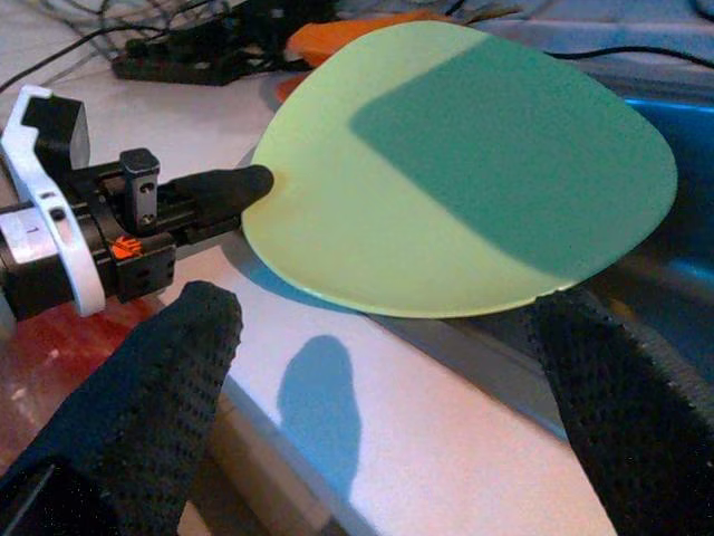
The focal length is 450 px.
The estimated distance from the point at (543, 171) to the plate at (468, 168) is four centimetres.
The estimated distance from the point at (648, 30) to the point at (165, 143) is fifty centimetres.
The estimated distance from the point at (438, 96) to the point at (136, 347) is twenty-six centimetres.
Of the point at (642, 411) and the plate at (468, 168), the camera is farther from the plate at (468, 168).
